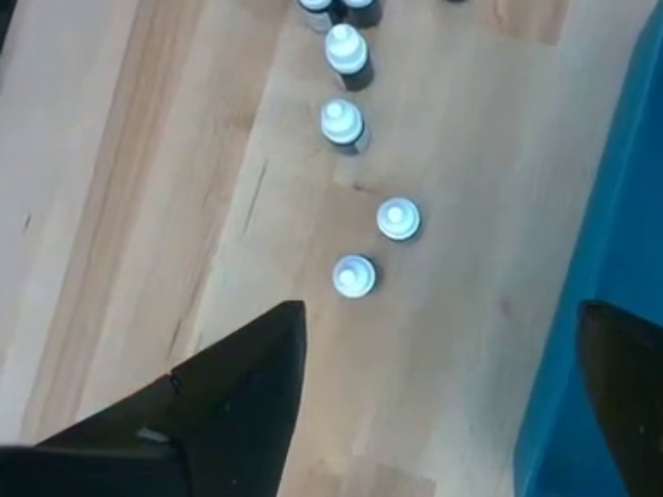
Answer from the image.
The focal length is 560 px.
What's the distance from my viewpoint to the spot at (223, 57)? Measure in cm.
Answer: 29 centimeters
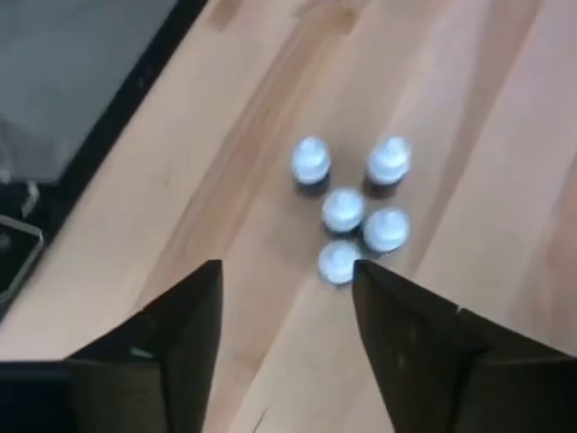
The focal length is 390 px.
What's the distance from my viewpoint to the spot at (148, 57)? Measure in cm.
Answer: 25 centimeters
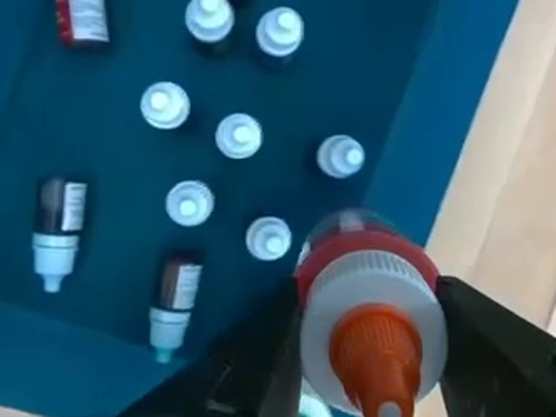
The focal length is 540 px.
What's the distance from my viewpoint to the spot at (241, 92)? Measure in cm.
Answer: 25 centimeters
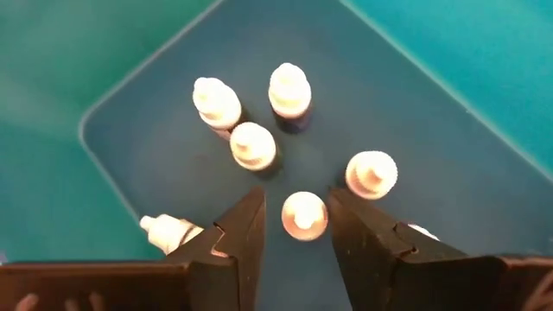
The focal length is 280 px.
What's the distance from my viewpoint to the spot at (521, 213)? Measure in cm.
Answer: 13 centimeters
